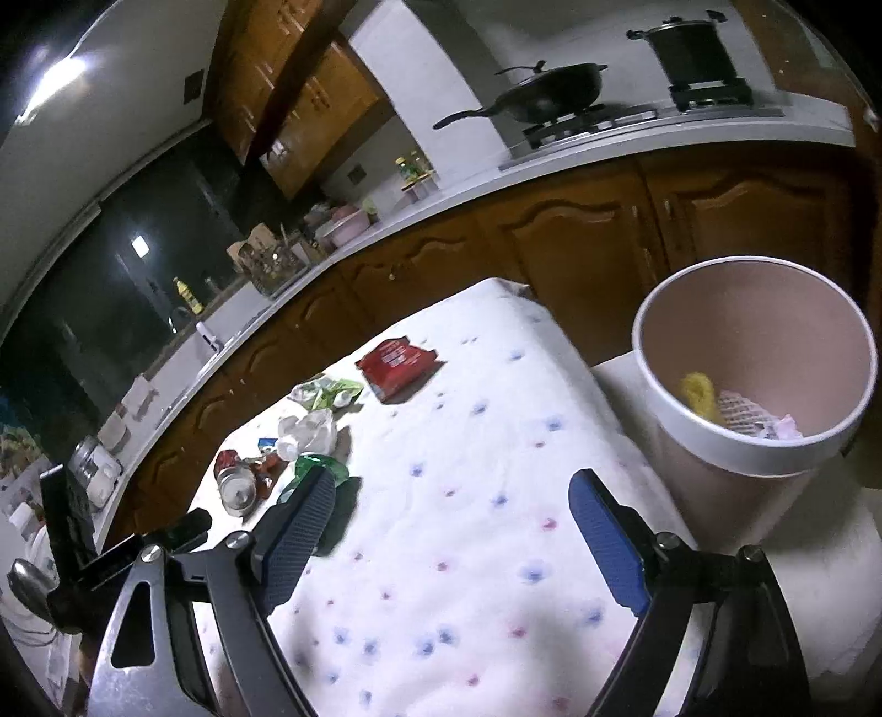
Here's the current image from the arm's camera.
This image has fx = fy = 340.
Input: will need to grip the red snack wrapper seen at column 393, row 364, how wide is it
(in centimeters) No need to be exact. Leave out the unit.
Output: 7
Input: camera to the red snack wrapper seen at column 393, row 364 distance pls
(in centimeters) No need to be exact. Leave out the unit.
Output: 37
